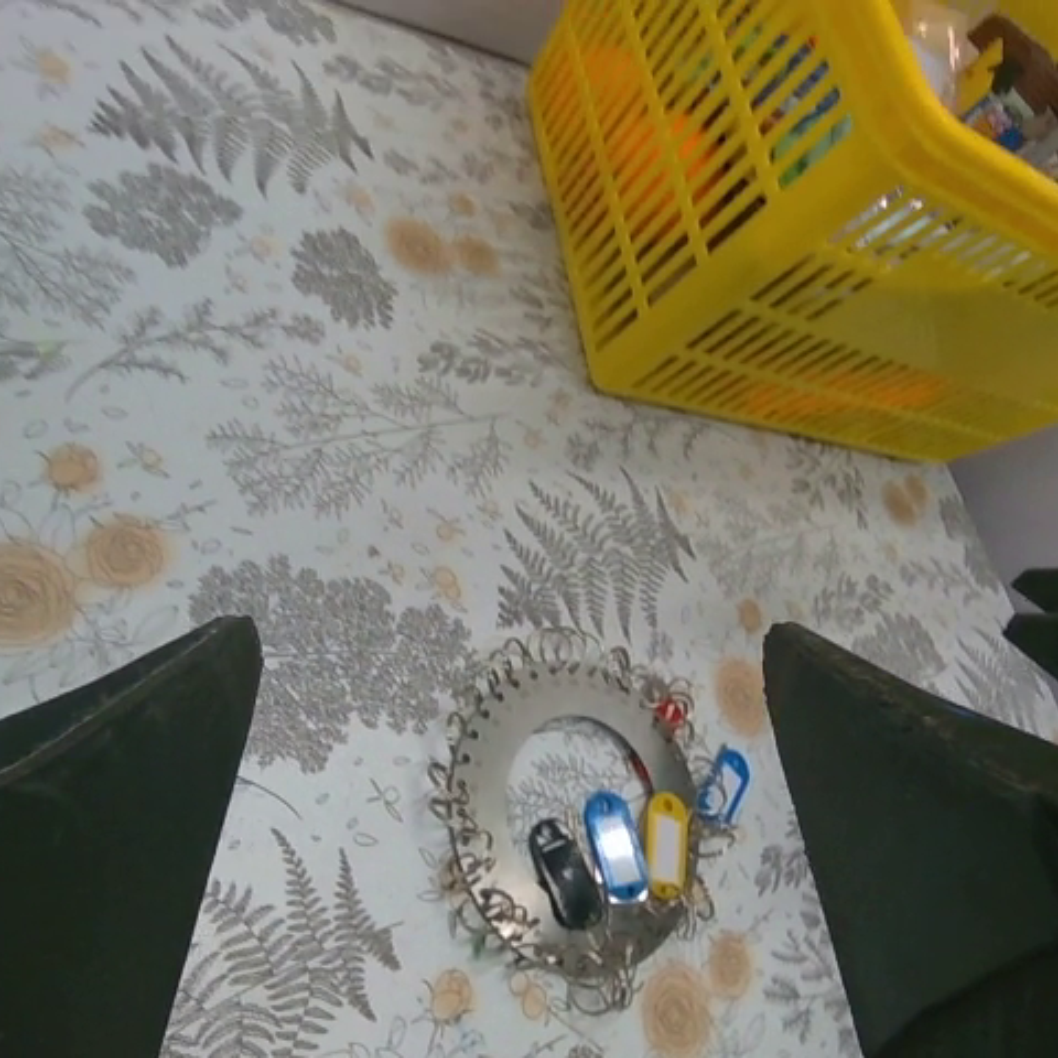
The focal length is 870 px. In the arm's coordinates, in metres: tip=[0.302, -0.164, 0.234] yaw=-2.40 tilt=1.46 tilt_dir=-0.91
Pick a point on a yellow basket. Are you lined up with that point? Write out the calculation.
Yellow basket: at (858, 276)
Spot straight below the gripper: (171, 851)
Error right in the image: about 0.227 m
Error up in the image: about 0.265 m
Image right, in the arm's axes = (cos(yaw), sin(yaw)) = (cos(-2.40), sin(-2.40)) = (-0.737, -0.675)
Image up, in the arm's axes = (-sin(yaw), cos(yaw)) = (0.675, -0.737)
Move = error right * image right + error up * image up = 0.227 * (-0.737, -0.675) + 0.265 * (0.675, -0.737) = (0.012, -0.349) m
Goal = tip + move = (0.302, -0.164) + (0.012, -0.349) = (0.314, -0.513) m
Distance to move = sqrt(0.012^2 + (-0.349)^2) = 0.349 m
Lined up (within 0.02 m)? 0.349 >= 0.02, so no
